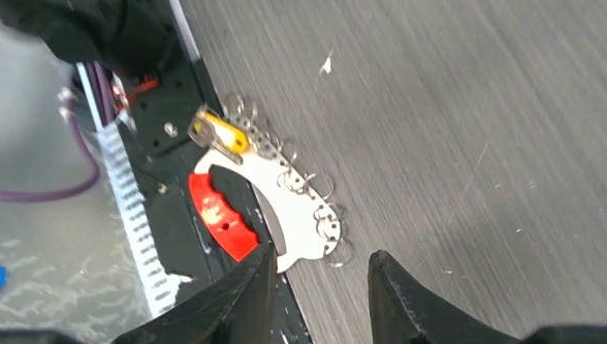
Of the pair the point at 538,168 and the point at 191,17, the one farther out is the point at 191,17.
Straight-line distance, the point at 186,217 to the point at 470,225: 9.2 inches.
The distance from the camera to the point at 237,37 is 16.2 inches.
